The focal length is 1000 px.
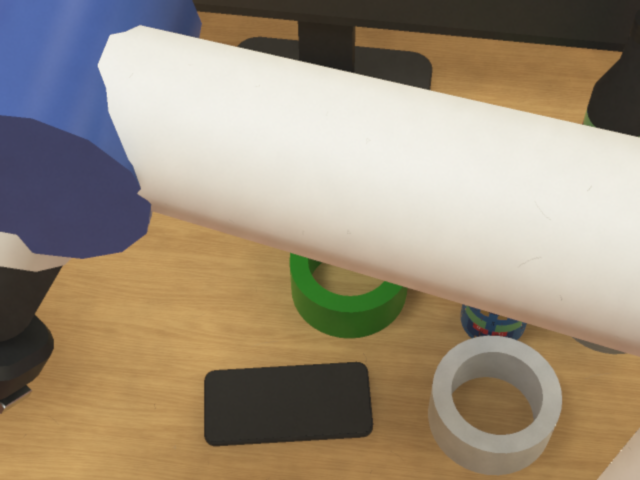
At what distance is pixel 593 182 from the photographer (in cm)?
31.5

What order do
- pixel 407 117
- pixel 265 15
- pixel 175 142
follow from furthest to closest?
pixel 265 15, pixel 175 142, pixel 407 117

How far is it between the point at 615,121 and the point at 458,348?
0.245m

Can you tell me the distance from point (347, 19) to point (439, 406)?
1.258ft

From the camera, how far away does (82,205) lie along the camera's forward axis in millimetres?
397

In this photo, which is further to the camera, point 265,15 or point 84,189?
point 265,15

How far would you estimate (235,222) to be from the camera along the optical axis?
1.215 ft

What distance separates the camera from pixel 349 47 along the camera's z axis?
1.012 metres

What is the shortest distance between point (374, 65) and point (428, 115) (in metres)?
0.773

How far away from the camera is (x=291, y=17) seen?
977 millimetres

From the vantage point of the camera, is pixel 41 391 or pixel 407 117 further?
pixel 41 391

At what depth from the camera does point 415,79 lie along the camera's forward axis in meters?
1.087

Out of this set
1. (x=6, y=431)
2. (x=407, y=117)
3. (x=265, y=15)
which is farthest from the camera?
(x=265, y=15)

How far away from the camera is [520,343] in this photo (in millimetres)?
862

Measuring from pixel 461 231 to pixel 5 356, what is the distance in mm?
251

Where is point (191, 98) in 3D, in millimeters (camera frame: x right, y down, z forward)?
(-47, -51, 364)

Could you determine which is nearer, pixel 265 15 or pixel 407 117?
pixel 407 117

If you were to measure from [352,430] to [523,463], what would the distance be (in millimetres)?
146

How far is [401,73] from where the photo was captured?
1.093 meters

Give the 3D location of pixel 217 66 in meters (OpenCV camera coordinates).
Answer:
(-0.038, -0.064, 0.369)

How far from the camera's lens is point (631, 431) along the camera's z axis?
2.844 feet

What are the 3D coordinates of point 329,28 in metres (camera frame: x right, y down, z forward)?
(0.009, -0.209, 0.995)

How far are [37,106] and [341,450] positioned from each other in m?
0.564
